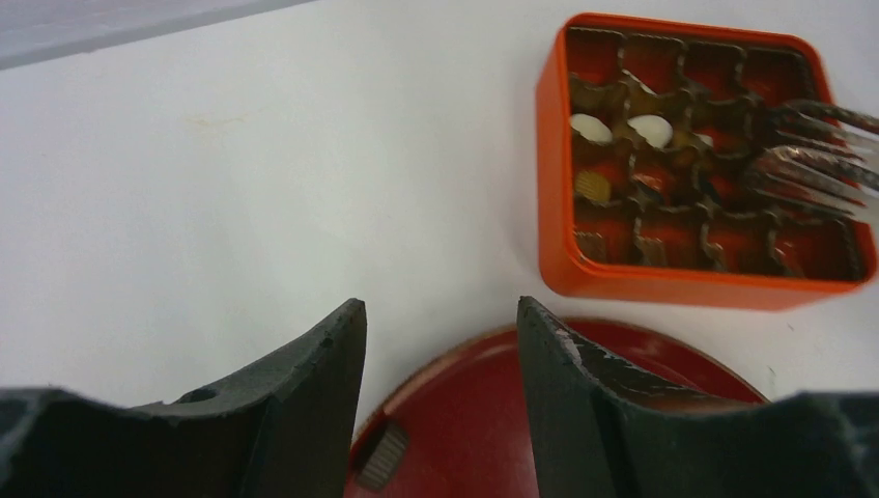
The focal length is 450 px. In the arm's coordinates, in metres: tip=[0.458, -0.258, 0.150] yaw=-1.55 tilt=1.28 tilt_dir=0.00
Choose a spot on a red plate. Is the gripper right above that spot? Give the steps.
Red plate: pixel (456, 405)
Spot straight below the gripper: (431, 359)
Error right in the image ≈ 0.016 m
Error up in the image ≈ -0.023 m
Image right, in the arm's axes = (cos(yaw), sin(yaw)) = (cos(-1.55), sin(-1.55)) = (0.021, -1.000)
Image up, in the arm's axes = (-sin(yaw), cos(yaw)) = (1.000, 0.021)
Move = error right × image right + error up × image up = 0.016 × (0.021, -1.000) + (-0.023) × (1.000, 0.021) = (-0.023, -0.016) m
Goal = tip + move = (0.458, -0.258) + (-0.023, -0.016) = (0.435, -0.274) m
Length of the move = √((-0.023)² + (-0.016)²) = 0.028 m
Lined up (within 0.02 m)? 0.028 ≥ 0.02, so no
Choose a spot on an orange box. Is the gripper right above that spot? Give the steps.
Orange box: pixel (580, 277)
Spot straight below the gripper: (431, 359)
Error right in the image ≈ 0.084 m
Error up in the image ≈ 0.043 m
Image right, in the arm's axes = (cos(yaw), sin(yaw)) = (cos(-1.55), sin(-1.55)) = (0.021, -1.000)
Image up, in the arm's axes = (-sin(yaw), cos(yaw)) = (1.000, 0.021)
Move = error right × image right + error up × image up = 0.084 × (0.021, -1.000) + 0.043 × (1.000, 0.021) = (0.045, -0.083) m
Goal = tip + move = (0.458, -0.258) + (0.045, -0.083) = (0.503, -0.341) m
Length of the move = √(0.045² + (-0.083)²) = 0.094 m
Lined up (within 0.02 m)? 0.094 ≥ 0.02, so no
